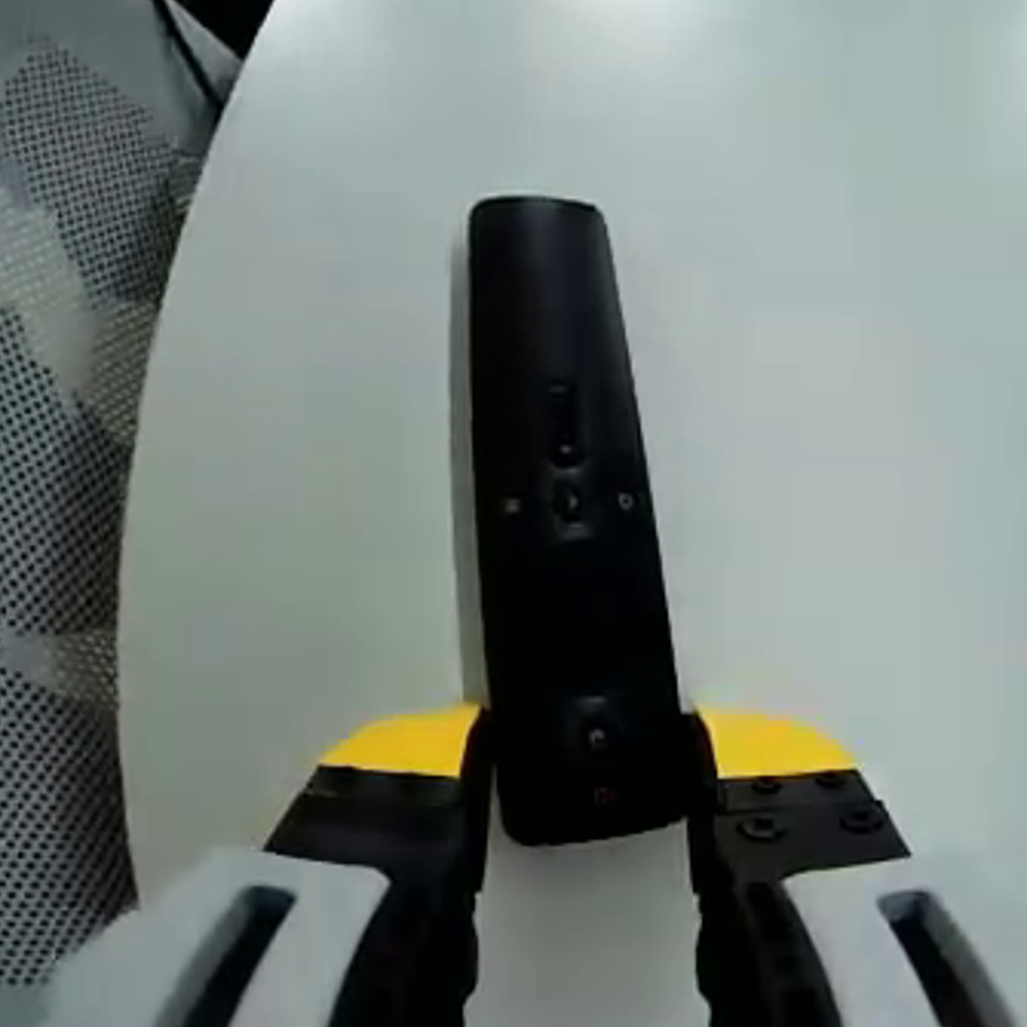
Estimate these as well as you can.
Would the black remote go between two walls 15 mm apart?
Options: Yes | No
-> No
